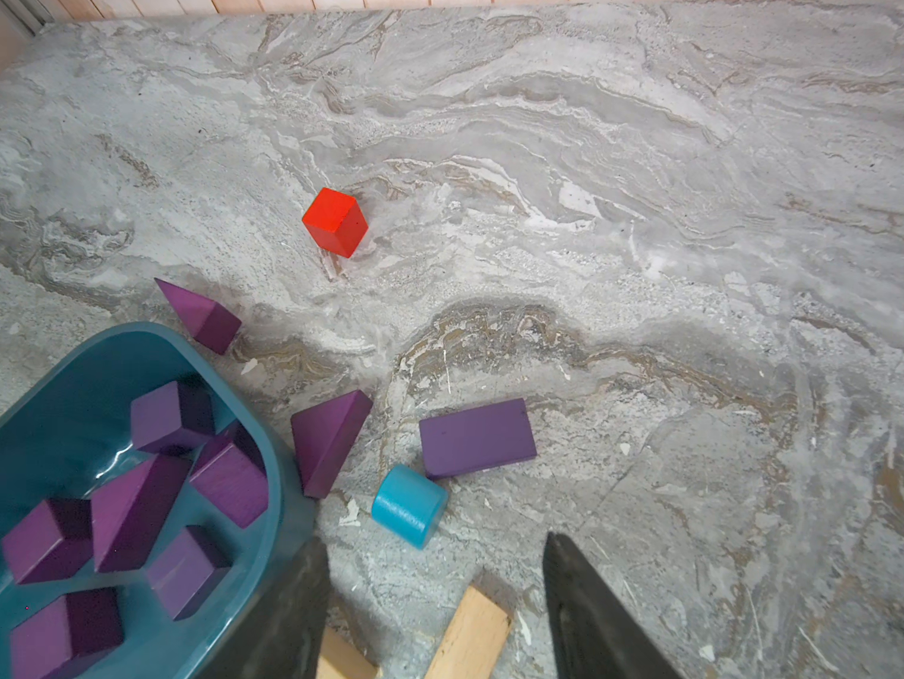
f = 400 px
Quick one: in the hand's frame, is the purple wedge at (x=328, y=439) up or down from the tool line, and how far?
down by 58 mm
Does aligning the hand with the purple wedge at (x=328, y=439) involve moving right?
no
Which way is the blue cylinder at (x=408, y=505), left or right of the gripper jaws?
left
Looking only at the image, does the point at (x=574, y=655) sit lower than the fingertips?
yes
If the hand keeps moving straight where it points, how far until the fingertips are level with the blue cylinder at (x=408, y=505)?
77 mm
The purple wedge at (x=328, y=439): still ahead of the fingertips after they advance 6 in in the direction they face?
no
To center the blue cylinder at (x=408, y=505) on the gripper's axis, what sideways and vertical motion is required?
left by 17 mm, then down by 71 mm
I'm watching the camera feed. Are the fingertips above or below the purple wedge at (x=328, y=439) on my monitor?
below
